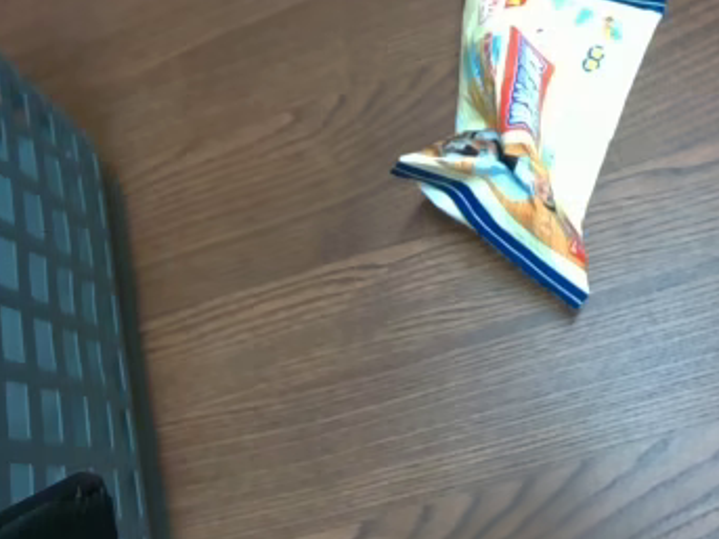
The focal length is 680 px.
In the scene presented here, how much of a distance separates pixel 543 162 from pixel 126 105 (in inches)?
12.89

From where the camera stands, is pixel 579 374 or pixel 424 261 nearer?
pixel 579 374

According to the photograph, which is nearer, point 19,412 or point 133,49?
point 19,412

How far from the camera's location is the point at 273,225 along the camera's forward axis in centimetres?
47.8

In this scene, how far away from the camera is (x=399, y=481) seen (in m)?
0.403

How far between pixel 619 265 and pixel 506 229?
0.277ft

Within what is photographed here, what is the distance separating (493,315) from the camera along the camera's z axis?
41.3 centimetres

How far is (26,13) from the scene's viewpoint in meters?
0.609

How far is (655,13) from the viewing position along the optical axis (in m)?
0.425

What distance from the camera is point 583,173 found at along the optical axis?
40.9cm

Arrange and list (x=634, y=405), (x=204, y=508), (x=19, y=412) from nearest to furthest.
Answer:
(x=19, y=412)
(x=634, y=405)
(x=204, y=508)

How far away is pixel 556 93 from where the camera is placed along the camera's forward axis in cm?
41.6

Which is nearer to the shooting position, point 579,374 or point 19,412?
point 19,412

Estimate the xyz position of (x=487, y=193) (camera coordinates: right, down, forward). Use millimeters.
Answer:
(71, -41, 370)

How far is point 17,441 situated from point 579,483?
0.916 feet

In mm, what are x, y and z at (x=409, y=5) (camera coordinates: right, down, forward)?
(38, -193, 498)

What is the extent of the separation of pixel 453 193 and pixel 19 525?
0.320 metres

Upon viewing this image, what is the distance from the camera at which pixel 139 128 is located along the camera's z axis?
1.764 feet

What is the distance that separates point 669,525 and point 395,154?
0.286 meters

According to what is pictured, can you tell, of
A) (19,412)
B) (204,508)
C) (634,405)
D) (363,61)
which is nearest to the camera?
(19,412)

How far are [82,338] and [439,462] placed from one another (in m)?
0.210

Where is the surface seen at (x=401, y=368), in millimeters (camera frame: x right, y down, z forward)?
(27, 61, 422)

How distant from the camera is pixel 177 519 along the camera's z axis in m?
0.438
